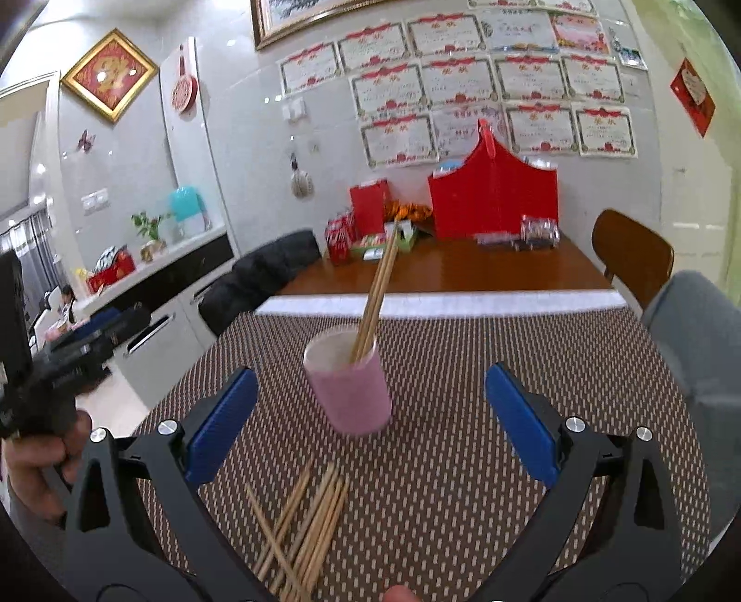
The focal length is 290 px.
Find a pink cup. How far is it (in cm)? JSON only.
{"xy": [353, 398], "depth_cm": 27.8}
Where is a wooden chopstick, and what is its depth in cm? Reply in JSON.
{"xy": [294, 500], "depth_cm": 23.0}
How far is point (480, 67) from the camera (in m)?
0.733
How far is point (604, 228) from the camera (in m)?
0.674
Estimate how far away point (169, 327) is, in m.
1.017
